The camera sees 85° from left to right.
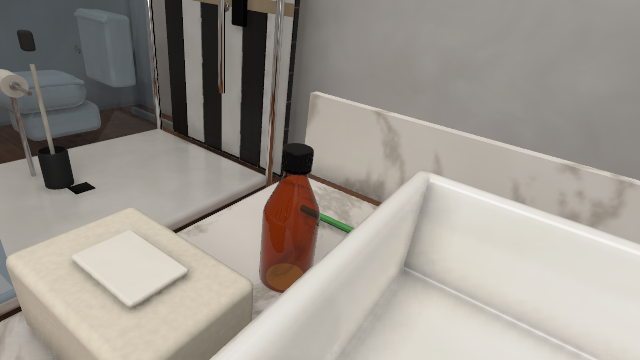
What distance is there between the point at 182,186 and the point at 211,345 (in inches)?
76.06

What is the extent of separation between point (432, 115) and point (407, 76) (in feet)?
0.875

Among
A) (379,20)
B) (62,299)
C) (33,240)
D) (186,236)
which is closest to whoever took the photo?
(62,299)

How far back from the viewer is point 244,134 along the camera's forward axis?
249.6 centimetres

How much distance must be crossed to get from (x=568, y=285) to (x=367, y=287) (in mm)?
191

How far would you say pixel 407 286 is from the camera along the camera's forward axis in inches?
15.35

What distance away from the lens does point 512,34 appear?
1679 millimetres

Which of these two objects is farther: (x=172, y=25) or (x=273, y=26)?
(x=172, y=25)

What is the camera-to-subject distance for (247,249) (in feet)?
1.442

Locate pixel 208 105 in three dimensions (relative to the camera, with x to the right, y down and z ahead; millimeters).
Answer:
(-830, -555, 2607)

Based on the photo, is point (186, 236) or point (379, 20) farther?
point (379, 20)

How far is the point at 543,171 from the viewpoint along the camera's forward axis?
1.487ft

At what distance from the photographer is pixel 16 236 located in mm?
1504

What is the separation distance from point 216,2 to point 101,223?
7.571 feet

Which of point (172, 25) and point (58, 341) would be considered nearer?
point (58, 341)

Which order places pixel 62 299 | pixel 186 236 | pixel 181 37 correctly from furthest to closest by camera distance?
pixel 181 37 > pixel 186 236 > pixel 62 299

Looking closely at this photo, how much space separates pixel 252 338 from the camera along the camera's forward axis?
6.56 inches

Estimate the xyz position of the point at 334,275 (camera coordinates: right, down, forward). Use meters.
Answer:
(0.009, 0.059, 0.218)

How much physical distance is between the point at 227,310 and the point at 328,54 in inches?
85.84

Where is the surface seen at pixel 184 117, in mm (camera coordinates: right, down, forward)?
(-1087, -501, 2808)

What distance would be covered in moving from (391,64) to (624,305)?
6.277ft

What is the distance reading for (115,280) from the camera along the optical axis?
257 millimetres

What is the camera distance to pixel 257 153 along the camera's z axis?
8.155ft
